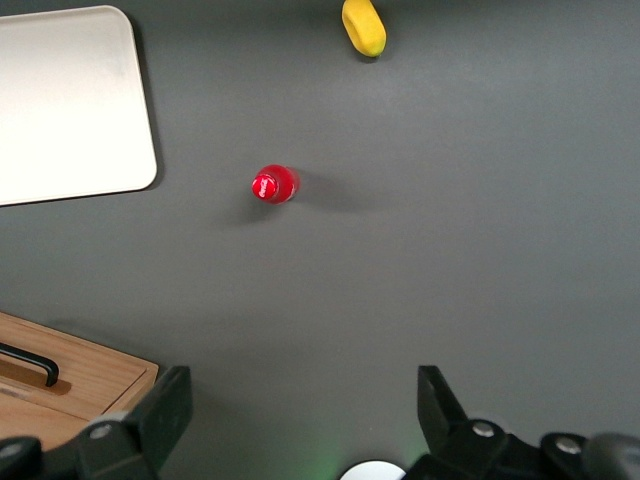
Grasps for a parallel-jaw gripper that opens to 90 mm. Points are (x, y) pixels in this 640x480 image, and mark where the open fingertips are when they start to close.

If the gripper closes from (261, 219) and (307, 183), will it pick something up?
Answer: No

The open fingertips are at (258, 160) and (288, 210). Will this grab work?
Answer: Yes

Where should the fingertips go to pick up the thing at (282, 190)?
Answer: [[270, 164], [279, 209]]

